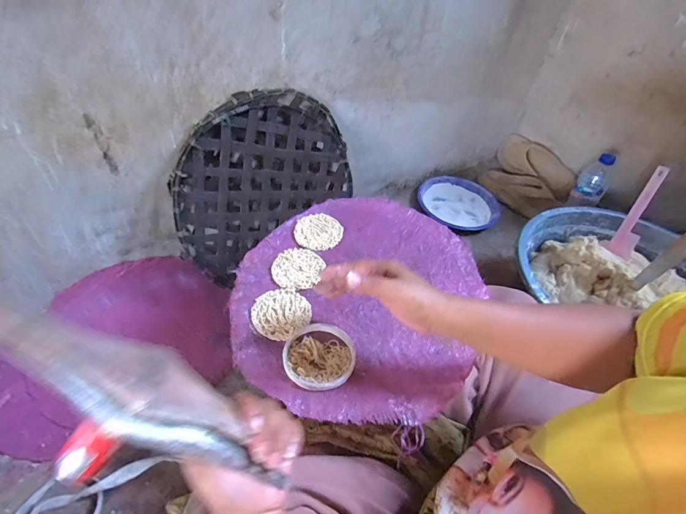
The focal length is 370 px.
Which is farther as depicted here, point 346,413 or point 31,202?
point 31,202

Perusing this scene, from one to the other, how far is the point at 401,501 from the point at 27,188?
0.647 metres

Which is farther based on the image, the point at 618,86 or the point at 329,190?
the point at 618,86

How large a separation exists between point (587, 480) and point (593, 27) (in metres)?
1.062

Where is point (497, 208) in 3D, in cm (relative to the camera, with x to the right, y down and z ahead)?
(42.7, -13.4, 102.0)

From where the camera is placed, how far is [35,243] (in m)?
0.574

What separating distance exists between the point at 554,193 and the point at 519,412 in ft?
2.508

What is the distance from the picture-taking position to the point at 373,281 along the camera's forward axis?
14.08 inches

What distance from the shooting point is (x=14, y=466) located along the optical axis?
1.735 feet

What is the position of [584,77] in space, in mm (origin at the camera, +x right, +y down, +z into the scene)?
(614, -458, 941)

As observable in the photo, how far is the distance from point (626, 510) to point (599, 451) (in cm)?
4.0

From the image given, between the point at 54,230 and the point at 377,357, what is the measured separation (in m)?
0.538

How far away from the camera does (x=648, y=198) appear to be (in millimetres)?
689

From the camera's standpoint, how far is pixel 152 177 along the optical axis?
2.031ft

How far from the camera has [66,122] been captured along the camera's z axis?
0.500 metres

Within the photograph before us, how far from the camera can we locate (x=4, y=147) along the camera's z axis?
480 mm

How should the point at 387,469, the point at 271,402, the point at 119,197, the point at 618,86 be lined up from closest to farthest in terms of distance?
the point at 271,402 < the point at 387,469 < the point at 119,197 < the point at 618,86

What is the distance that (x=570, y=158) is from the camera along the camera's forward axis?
104.0 cm

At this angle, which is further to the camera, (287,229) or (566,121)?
(566,121)

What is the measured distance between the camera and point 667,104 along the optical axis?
82.3cm

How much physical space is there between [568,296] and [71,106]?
0.876 metres

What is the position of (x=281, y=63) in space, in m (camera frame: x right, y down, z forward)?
(-0.104, -0.327, 0.625)

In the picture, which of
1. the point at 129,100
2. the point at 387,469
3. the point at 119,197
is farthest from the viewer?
the point at 119,197
